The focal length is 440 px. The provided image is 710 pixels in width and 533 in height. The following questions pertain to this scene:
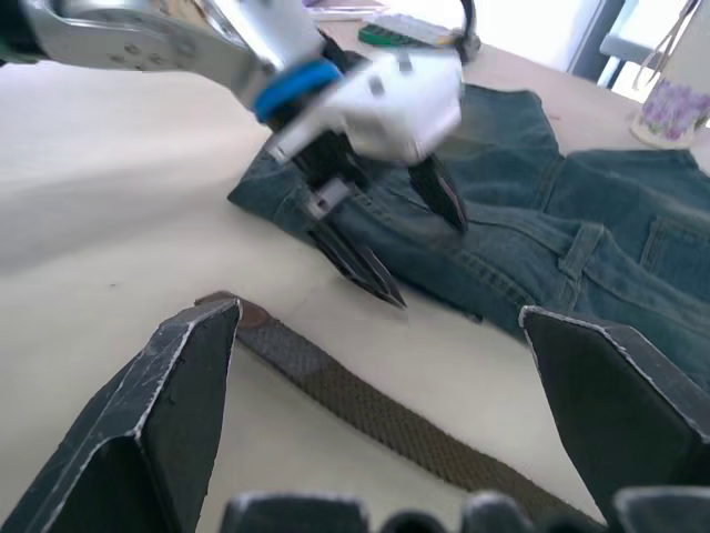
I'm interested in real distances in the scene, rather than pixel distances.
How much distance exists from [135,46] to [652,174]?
43.6 cm

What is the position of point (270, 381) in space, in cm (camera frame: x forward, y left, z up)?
(21.9, 4.4, -6.0)

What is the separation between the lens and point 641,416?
0.066 m

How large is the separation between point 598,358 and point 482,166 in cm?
30.7

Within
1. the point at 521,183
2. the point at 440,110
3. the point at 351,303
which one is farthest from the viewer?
the point at 521,183

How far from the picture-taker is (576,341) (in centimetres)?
8.2

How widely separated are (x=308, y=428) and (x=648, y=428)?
0.536 ft

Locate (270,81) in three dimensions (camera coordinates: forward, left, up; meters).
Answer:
(0.217, 0.044, 0.090)

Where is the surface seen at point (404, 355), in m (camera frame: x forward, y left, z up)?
(0.240, -0.026, -0.052)

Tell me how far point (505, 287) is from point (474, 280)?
0.061 ft

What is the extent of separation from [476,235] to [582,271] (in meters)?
0.070

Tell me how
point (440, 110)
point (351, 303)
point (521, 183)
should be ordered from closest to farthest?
1. point (440, 110)
2. point (351, 303)
3. point (521, 183)

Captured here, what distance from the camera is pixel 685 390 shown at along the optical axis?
0.206 ft

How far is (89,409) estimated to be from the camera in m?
0.061

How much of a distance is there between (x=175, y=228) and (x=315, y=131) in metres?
0.136

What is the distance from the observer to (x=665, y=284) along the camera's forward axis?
0.274m

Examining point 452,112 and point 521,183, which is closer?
point 452,112

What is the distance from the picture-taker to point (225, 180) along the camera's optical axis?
1.087 feet

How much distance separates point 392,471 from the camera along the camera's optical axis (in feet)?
0.637

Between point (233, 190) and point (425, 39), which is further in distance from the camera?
point (425, 39)

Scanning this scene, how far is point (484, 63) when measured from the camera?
23.11 inches

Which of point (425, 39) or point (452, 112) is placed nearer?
point (452, 112)

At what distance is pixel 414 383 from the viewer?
0.228 metres
